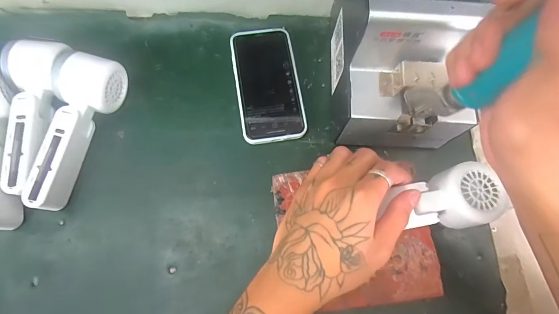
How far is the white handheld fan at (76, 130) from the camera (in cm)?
34.9
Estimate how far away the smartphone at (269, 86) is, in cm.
40.0
